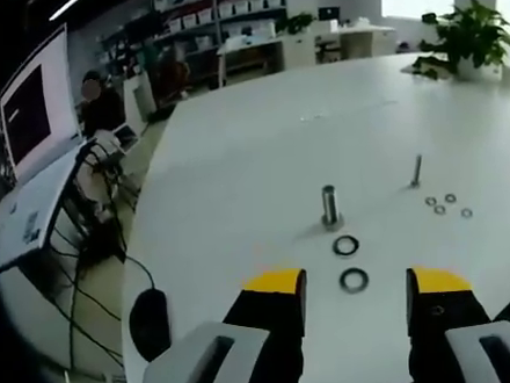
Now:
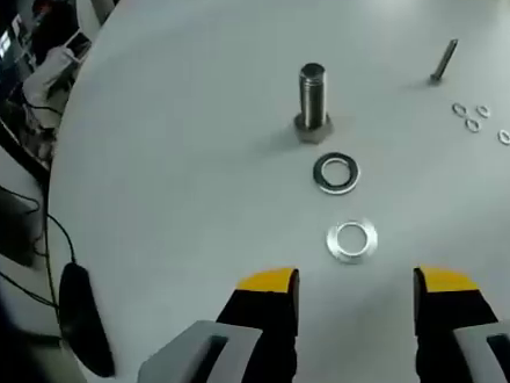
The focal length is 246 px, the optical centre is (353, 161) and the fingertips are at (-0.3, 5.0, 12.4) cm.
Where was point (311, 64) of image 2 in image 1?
[327, 186]
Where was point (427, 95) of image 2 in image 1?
[408, 195]
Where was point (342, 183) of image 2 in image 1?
[350, 252]
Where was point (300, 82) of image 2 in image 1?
[322, 196]
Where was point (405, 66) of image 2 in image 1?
[394, 176]
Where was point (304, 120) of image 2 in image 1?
[327, 218]
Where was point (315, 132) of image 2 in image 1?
[334, 225]
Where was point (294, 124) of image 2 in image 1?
[322, 220]
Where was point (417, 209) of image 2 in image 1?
[396, 264]
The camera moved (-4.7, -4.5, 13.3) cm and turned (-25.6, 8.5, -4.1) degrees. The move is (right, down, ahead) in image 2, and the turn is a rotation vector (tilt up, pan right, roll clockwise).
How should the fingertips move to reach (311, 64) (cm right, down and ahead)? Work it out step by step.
In image 1: (327, 186)
Lens distortion: too large to triangulate
Depth ≈ 15.7 cm
Right of the camera ≈ -2.9 cm
Down from the camera ≈ -6.7 cm
Offset = (right, down, depth) − fingertips = (-2.9, -6.7, 15.7) − (-0.3, 5.0, 12.4) = (-2.6, -11.7, 3.3) cm
Between the fingers? no
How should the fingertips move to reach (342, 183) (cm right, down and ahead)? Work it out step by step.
In image 1: (350, 252)
Lens distortion: too large to triangulate
Depth ≈ 18.9 cm
Right of the camera = (x − centre x) × depth / focal length = (342 − 353) × 18.9 / 246 = -0.8 cm
Down from the camera = (y − centre y) × depth / focal length = (183 − 161) × 18.9 / 246 = 1.7 cm
Offset = (right, down, depth) − fingertips = (-0.8, 1.7, 18.9) − (-0.3, 5.0, 12.4) = (-0.5, -3.3, 6.5) cm
Between the fingers? no
